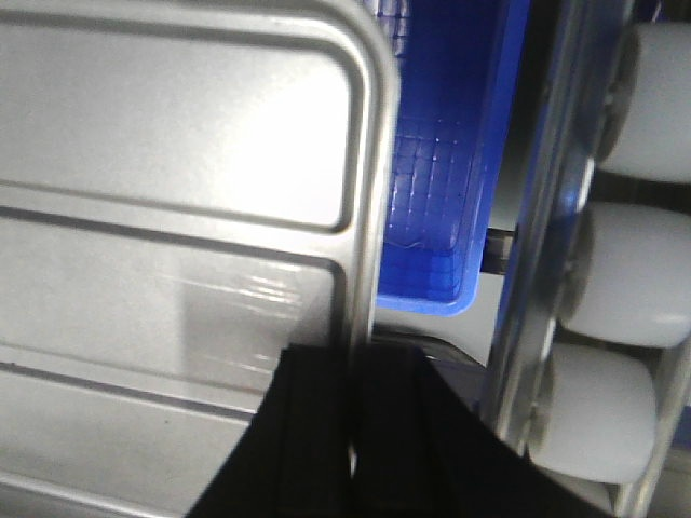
I'm trying to figure out if the spot at [63, 378] or the spot at [289, 82] is closer to the camera. Which?
Answer:
Of the spot at [63, 378] and the spot at [289, 82], the one in front from the camera's view is the spot at [289, 82].
Who is nearer to the camera, the spot at [536, 420] or the spot at [208, 59]?
Answer:
Checking the spot at [536, 420] against the spot at [208, 59], the one with less depth is the spot at [208, 59].
What's the depth of the spot at [126, 325] in this frame?
Answer:
The distance between the lens and the spot at [126, 325] is 5.5 inches.
dist the spot at [208, 59] to the spot at [289, 82]?
Answer:
The vector from the spot at [208, 59] to the spot at [289, 82] has a length of 0.7 inches.
Which is nearer to us in this shot, the spot at [312, 105] or the spot at [254, 370]?
Answer:
Comparing the spot at [312, 105] and the spot at [254, 370], the smaller distance from the camera belongs to the spot at [312, 105].
